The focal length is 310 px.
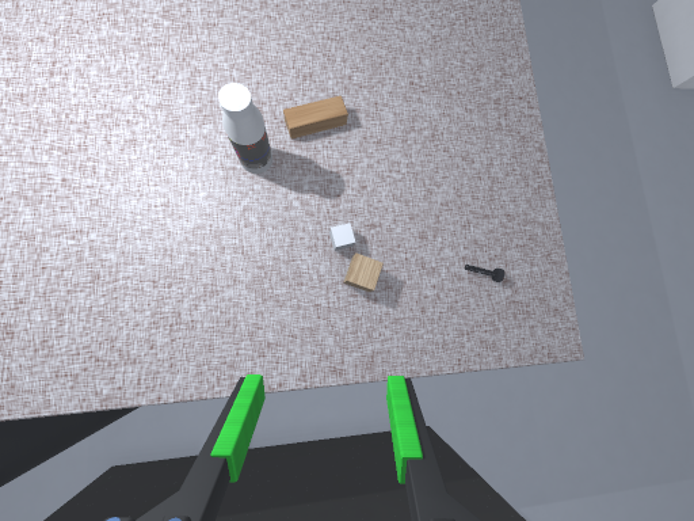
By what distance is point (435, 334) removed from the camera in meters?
0.403

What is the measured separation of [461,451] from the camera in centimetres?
104.6

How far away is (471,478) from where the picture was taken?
2.379 ft

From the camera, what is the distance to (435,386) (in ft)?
3.510

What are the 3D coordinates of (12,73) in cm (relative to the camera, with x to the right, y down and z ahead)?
(-42.6, -23.8, 39.0)

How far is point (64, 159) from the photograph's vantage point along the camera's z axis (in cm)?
38.1

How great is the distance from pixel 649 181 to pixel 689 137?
0.326m

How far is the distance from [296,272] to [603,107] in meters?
1.678

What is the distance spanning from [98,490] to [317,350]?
872mm

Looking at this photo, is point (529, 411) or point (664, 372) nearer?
point (529, 411)

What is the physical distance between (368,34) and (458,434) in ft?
3.825

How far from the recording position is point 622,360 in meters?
1.170

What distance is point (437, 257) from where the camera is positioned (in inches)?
16.54

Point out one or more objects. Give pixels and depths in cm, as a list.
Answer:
- bolt [494, 274]: 41.3 cm
- cube [363, 273]: 36.8 cm
- bottle [246, 128]: 31.4 cm
- block [342, 236]: 38.2 cm

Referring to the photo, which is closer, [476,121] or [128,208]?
[128,208]

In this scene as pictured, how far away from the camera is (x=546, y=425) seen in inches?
43.12

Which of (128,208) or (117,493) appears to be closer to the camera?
(128,208)

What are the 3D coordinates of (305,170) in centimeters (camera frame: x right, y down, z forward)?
(-5.6, -12.3, 41.7)
